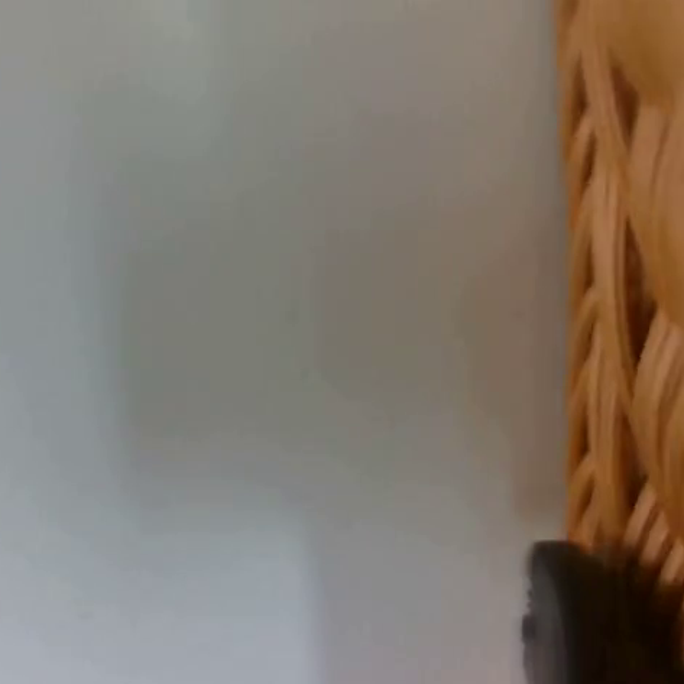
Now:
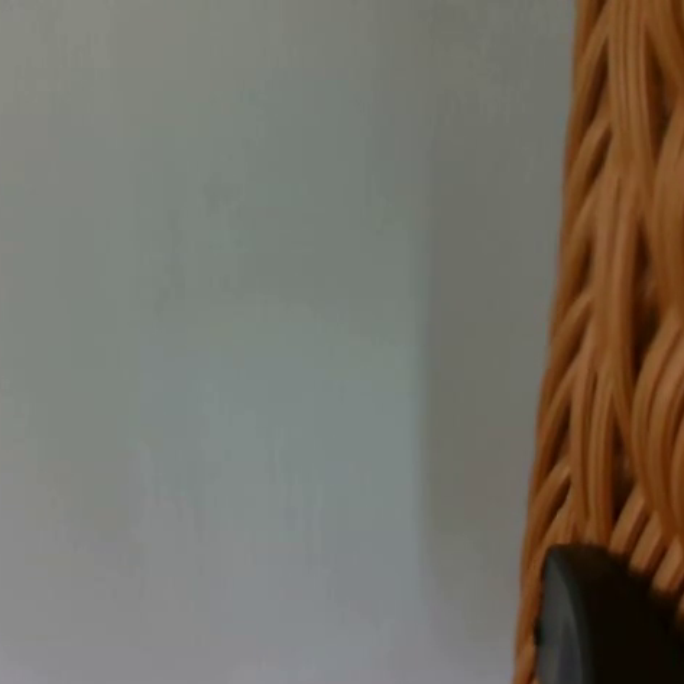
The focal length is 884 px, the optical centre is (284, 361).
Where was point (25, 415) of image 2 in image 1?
out of view
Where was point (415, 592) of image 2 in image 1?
out of view
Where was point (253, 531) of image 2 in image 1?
out of view
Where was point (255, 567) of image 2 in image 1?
out of view
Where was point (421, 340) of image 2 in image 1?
out of view
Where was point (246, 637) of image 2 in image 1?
out of view
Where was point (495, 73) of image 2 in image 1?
out of view
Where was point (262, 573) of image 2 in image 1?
out of view
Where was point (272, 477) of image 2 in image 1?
out of view
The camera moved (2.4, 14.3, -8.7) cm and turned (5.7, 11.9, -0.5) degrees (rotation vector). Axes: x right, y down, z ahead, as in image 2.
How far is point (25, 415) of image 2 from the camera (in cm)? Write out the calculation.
Same point in image 1: out of view, so can't triangulate
Depth ≈ 24.0 cm
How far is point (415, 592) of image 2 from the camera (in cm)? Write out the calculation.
Same point in image 1: out of view, so can't triangulate
Depth ≈ 29.6 cm
